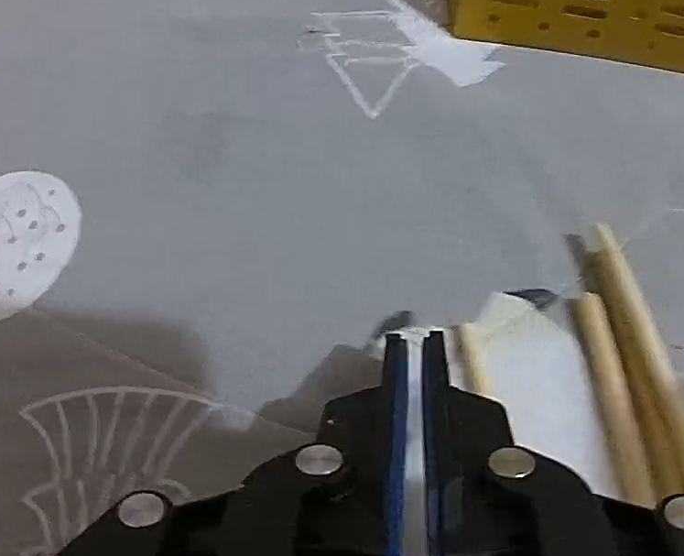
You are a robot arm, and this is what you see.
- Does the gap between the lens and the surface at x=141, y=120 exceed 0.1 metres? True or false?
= True
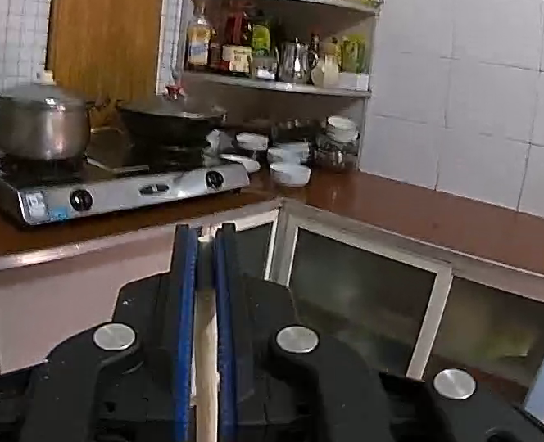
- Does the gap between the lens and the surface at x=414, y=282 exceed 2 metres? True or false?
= False
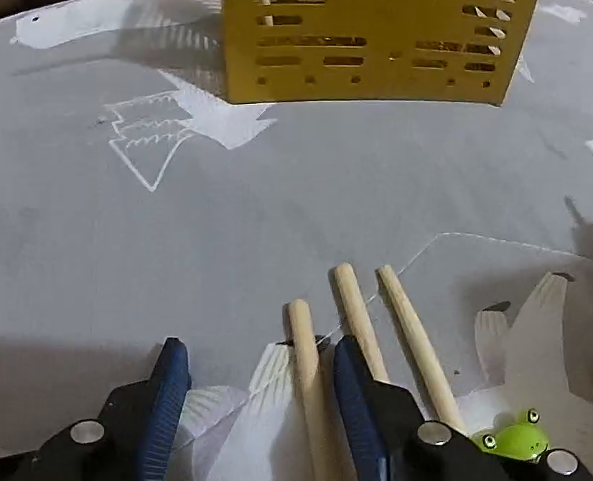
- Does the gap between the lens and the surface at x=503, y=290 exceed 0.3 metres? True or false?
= False
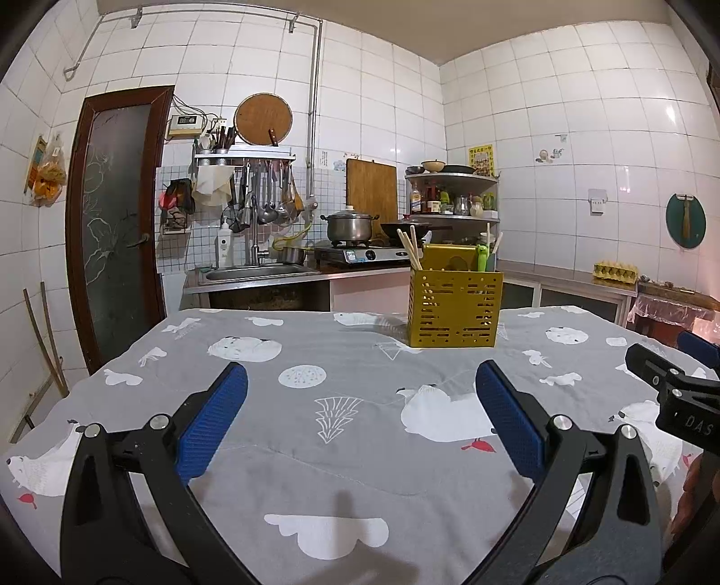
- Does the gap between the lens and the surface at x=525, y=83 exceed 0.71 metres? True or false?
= True
